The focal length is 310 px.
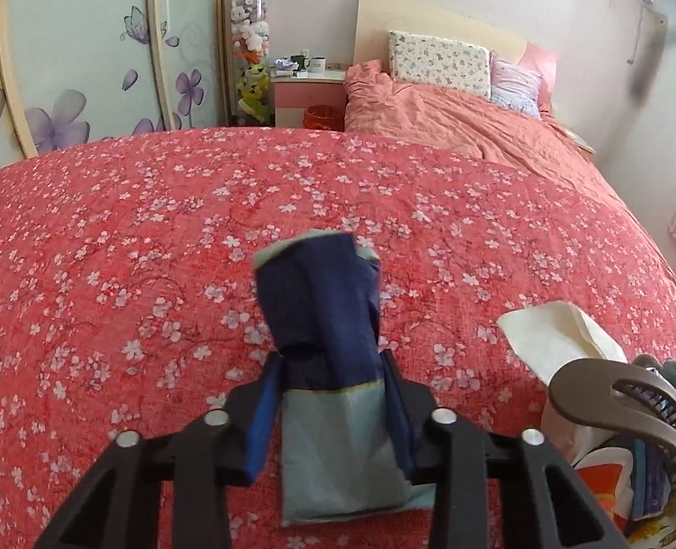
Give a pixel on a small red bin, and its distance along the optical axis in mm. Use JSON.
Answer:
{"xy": [320, 116], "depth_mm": 1529}

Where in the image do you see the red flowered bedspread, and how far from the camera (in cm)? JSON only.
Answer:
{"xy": [110, 261], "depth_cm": 15.9}

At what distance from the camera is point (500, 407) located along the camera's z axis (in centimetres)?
12.2

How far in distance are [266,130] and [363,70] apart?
149.1 cm

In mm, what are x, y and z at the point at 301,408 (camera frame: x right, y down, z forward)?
(-13, 47, 100)

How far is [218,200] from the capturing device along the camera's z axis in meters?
0.205

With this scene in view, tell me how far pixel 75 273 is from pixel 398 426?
0.212 m

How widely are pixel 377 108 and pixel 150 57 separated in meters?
1.027

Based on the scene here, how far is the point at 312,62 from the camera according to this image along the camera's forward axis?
1.562 metres

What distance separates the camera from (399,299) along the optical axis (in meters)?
0.159

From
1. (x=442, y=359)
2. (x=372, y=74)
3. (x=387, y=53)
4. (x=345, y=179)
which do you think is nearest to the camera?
(x=442, y=359)

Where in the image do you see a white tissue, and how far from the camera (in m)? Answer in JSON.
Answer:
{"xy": [555, 336], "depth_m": 0.109}

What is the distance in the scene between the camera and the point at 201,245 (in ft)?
0.570

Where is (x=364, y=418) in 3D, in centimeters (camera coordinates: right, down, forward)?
(0.9, 4.8, 9.5)

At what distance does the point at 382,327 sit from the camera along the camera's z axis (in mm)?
147

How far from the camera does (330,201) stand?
0.696ft

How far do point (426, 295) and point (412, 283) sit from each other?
10 millimetres

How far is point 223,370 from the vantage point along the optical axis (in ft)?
0.406

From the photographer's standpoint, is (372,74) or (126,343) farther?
(372,74)

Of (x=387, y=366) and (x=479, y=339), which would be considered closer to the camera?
(x=387, y=366)
